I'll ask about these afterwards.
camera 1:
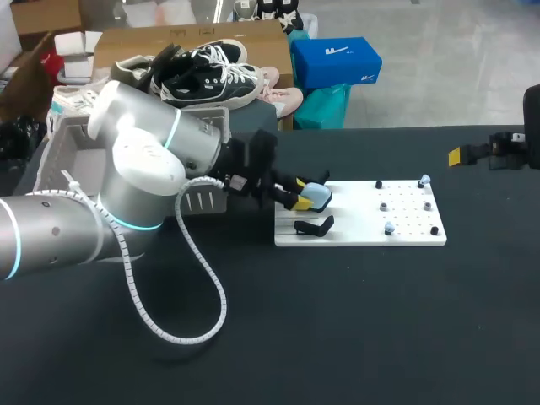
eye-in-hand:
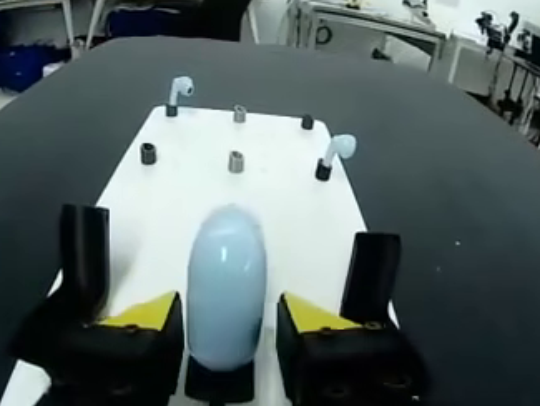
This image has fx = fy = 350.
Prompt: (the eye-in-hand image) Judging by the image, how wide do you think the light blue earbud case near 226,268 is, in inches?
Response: 0.9 inches

